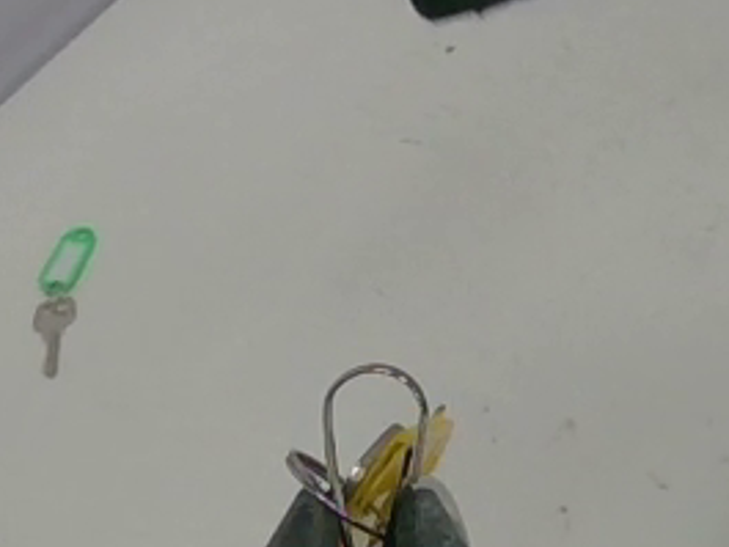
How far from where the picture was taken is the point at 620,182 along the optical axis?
1.824ft

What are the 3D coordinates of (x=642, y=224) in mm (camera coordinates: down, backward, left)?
(-24, -536, -137)

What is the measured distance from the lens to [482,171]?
58.7 cm

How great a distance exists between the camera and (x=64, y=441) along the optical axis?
550mm

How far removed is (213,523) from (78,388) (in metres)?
0.123

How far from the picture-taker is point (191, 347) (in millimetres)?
565

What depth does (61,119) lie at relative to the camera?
0.715m

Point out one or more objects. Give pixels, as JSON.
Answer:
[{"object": "yellow key", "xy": [400, 457]}]

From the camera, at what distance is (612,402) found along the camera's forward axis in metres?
0.479

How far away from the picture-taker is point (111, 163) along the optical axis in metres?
0.674

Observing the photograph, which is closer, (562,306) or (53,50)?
(562,306)

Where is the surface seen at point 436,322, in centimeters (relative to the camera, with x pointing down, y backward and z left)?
(2.5, -53.3, -3.5)

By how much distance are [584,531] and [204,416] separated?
0.198m

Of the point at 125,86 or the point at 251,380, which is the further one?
the point at 125,86

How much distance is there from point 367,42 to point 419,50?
0.123 feet

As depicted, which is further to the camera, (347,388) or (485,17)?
(485,17)

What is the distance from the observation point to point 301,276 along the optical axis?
57.6 centimetres

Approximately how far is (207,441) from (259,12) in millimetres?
323
